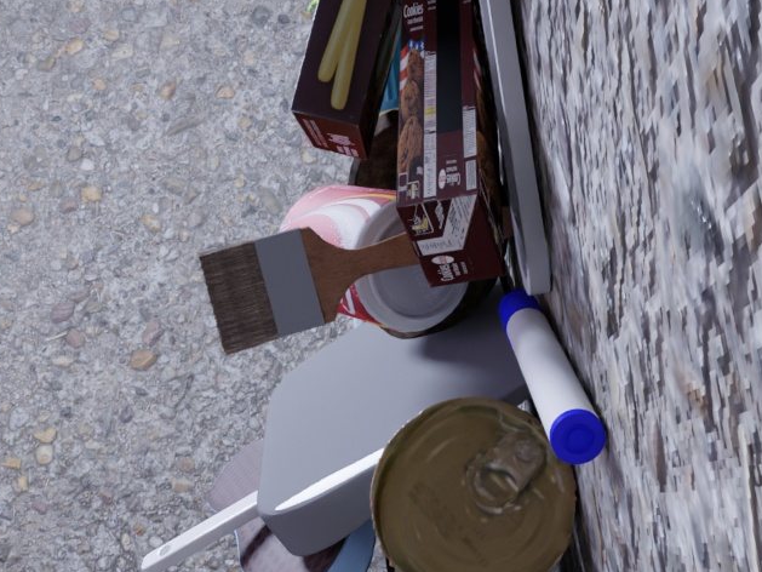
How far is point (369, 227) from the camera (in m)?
0.51
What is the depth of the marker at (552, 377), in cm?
43.6
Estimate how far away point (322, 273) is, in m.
0.48
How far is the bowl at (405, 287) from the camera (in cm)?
60.2
